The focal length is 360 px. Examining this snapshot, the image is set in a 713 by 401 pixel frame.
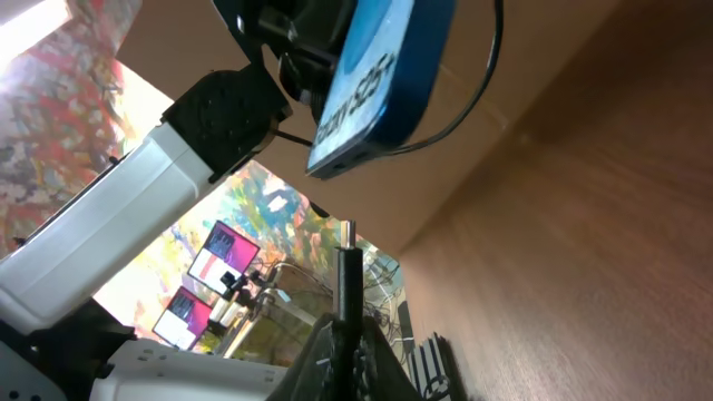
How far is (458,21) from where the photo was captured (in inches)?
28.00

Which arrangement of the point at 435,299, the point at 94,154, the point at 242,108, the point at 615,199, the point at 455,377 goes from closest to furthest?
1. the point at 242,108
2. the point at 615,199
3. the point at 455,377
4. the point at 435,299
5. the point at 94,154

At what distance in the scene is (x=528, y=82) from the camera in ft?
2.48

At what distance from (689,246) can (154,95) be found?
2766 mm

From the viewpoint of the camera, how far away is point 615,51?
1.963ft

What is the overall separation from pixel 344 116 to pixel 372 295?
8.171 feet

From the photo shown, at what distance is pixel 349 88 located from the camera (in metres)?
0.10

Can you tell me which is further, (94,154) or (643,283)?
(94,154)

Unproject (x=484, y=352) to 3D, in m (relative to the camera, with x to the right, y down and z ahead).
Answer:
(0.164, 0.192, 0.453)

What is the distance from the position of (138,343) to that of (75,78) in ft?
9.07

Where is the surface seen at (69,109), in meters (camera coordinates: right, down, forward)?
(-1.899, -0.606, 2.397)

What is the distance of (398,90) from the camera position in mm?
62

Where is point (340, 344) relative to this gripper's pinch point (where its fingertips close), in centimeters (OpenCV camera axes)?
(-0.3, -0.4, -1.7)

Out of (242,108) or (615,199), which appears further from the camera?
(615,199)

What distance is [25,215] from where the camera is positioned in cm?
257.6

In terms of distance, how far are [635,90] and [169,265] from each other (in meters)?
2.86

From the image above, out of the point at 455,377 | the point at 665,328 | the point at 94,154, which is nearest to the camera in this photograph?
the point at 665,328

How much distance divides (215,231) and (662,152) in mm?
2422

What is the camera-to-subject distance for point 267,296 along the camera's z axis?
208.5cm

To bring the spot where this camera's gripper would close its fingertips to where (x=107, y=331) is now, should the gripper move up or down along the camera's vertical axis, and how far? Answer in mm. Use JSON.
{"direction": "down", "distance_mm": 78}

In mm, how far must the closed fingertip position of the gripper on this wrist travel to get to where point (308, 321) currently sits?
2213

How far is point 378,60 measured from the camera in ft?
0.24

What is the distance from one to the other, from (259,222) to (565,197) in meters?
2.33

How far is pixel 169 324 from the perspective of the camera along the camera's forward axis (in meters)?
2.63

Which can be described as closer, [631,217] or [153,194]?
[153,194]

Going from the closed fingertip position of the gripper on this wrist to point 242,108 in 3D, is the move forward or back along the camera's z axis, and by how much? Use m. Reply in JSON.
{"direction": "forward", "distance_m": 0.154}

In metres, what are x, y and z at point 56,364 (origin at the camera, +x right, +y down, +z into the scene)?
(-0.213, 0.118, 0.257)
